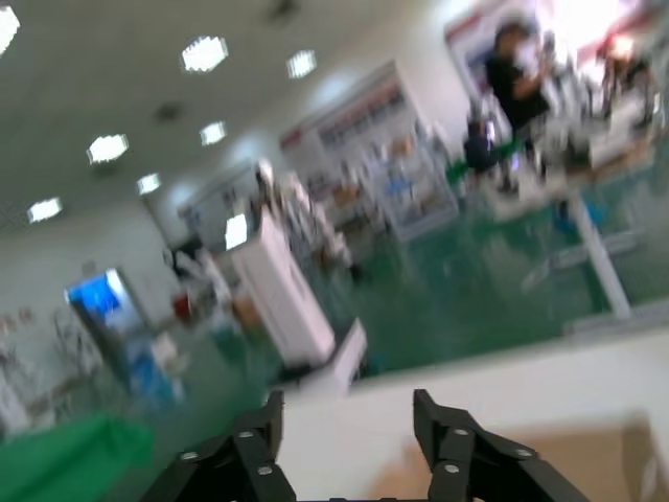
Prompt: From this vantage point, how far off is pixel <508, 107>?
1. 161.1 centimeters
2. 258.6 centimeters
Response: 2

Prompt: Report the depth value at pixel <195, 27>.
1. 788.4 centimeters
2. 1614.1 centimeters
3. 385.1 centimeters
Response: 3

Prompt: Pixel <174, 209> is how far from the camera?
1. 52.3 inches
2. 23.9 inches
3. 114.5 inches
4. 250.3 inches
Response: 4

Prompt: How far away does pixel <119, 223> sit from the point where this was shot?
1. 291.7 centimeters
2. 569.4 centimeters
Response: 2

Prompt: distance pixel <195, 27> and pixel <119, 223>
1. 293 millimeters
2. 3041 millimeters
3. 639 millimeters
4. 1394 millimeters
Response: 2

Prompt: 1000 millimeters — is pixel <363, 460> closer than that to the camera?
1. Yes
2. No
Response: 1

